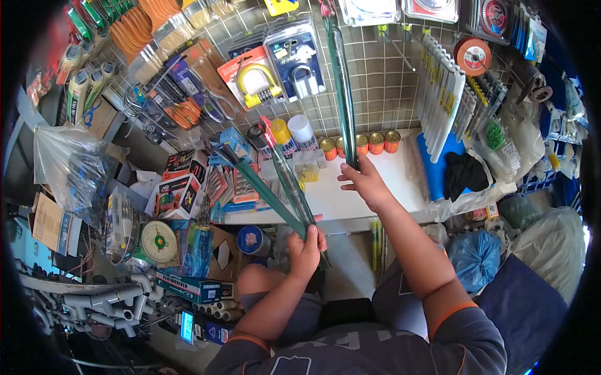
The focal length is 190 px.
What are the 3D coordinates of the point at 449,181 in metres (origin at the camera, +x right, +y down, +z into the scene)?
(0.438, -0.005, 0.445)

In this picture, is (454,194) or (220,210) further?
(220,210)

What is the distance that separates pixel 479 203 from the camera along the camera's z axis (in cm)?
44.4

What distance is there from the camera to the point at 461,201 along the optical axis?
47.5 centimetres

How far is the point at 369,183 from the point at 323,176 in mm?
324

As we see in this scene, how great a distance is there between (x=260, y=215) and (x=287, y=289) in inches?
14.63

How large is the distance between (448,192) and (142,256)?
0.95 meters

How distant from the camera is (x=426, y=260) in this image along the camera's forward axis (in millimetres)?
282

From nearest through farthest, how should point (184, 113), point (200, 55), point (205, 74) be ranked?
point (200, 55) < point (205, 74) < point (184, 113)

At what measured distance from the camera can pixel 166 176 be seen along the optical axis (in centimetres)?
66.9

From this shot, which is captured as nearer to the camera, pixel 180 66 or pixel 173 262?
pixel 180 66

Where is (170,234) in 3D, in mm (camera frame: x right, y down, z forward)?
(-438, 172, 521)

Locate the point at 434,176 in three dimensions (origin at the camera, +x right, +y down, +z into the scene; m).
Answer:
(0.415, -0.020, 0.494)

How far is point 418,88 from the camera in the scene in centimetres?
44.3

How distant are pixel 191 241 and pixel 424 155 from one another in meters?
0.84

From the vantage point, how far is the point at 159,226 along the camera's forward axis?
0.49m

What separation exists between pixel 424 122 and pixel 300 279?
20.49 inches

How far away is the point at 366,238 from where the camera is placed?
888 millimetres

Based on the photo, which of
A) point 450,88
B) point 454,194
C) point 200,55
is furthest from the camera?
point 454,194

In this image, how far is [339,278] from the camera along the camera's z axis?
811mm

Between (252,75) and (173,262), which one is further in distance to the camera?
(173,262)

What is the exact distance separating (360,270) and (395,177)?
0.48 m

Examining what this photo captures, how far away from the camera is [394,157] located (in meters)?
0.63
